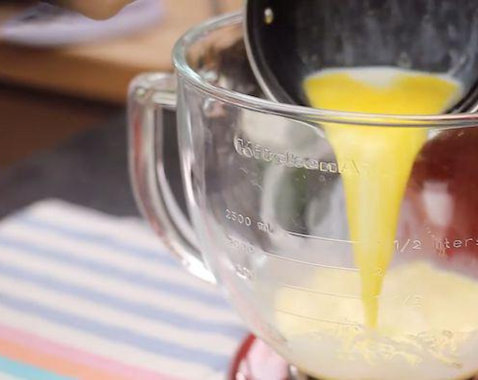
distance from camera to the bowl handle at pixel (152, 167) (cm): 75.8
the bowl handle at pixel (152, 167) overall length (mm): 120
